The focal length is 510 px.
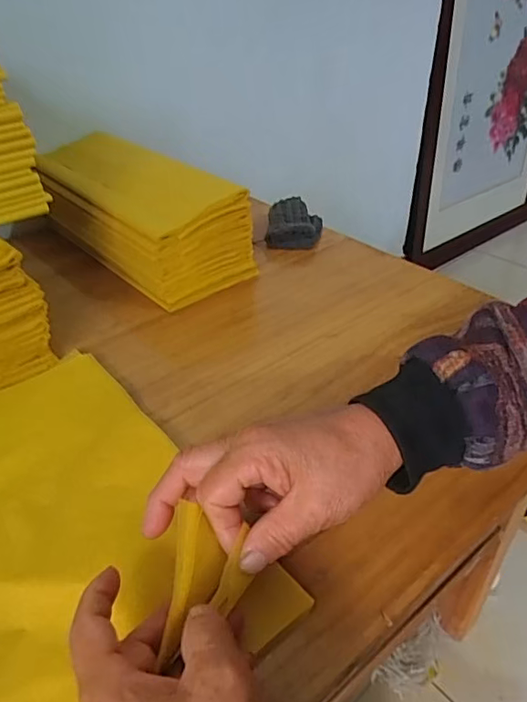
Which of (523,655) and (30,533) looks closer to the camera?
(30,533)

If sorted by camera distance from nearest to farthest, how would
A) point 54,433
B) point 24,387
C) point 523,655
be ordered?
point 54,433 < point 24,387 < point 523,655

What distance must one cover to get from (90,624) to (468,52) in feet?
4.862

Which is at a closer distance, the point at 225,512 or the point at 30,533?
the point at 225,512

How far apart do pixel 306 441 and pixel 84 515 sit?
16.0cm

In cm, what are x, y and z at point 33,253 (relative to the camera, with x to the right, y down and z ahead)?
(-28.8, -12.1, 64.2)

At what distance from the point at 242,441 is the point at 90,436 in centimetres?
16.1

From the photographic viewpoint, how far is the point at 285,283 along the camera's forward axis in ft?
1.912

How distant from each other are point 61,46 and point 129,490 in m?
0.525

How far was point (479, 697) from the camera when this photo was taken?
2.134 feet

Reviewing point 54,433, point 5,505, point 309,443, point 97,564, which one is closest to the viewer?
point 309,443

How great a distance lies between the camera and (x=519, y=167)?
1.647m

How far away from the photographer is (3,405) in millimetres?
408

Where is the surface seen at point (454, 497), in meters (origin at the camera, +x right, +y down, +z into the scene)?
(0.128, 0.098, 0.344)

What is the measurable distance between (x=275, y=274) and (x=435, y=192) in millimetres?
1038

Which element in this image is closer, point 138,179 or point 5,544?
point 5,544

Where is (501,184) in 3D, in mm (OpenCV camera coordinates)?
(755, -529, 1632)

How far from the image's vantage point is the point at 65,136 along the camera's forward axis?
2.621 feet

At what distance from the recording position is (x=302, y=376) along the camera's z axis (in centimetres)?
44.9

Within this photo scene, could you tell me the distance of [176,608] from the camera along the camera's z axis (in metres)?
0.251

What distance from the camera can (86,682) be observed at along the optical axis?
0.668 feet

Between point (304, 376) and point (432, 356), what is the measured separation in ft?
0.550

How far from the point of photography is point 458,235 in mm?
1585
